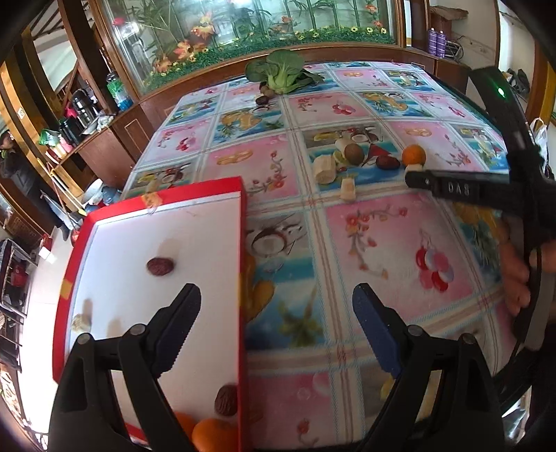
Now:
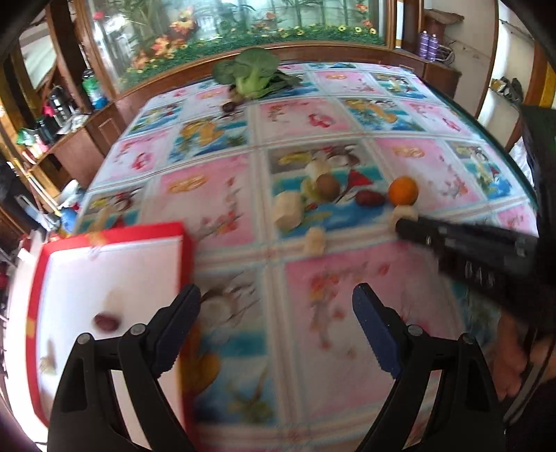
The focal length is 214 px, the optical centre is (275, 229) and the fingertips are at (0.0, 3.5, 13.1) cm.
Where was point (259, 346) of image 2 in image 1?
[308, 270]
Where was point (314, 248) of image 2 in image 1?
[348, 192]
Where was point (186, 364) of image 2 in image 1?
[242, 293]
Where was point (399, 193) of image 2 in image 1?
[410, 156]
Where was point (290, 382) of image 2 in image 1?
[336, 299]
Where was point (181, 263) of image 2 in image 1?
[240, 209]
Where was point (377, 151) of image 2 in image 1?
[391, 130]
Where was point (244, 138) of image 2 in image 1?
[280, 123]
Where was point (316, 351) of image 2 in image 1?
[356, 271]
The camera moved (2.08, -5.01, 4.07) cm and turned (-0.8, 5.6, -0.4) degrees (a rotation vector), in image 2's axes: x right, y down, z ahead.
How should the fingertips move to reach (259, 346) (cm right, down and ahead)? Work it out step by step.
Same point in image 1: (308, 270)
Lens distortion: too large to triangulate
Depth by eye ≈ 13.2 cm
Right of the camera ≈ -1.1 cm
Down from the camera ≈ 8.1 cm
From the fingertips = (right, down, depth) − fingertips = (-1.1, 8.1, 13.2) − (0.0, 3.5, 13.1) = (-1.1, 4.6, 0.1) cm
Would closing now pinch that exact spot? no
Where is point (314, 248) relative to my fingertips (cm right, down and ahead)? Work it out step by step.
Same point in image 1: (348, 192)
Lens distortion: small
Without the rotation = (348, 192) rotated by (0.8, -5.6, 0.4) degrees = (326, 190)
Disparity in y = 190 − 248 = -58 px
Pixels from centre = 190 − 229 = -39 px
Depth = (focal length × move down − pixels from centre × move ahead) / disparity = (214 × (-5.01) − (-39) × 4.07) / (-58) = (-1072.14 − (-158.73)) / (-58) = -913.41 / (-58) = 15.7 cm
Right of the camera = (x − centre x) × depth / focal length = (314 − 275) × 15.7 / 214 = 2.9 cm
Down from the camera = (y − centre y) × depth / focal length = (248 − 229) × 15.7 / 214 = 1.4 cm
From the fingertips = (right, down, depth) − fingertips = (2.9, 1.4, 15.7) − (0.0, 3.5, 13.1) = (2.9, -2.1, 2.6) cm
Would closing now pinch that exact spot? no
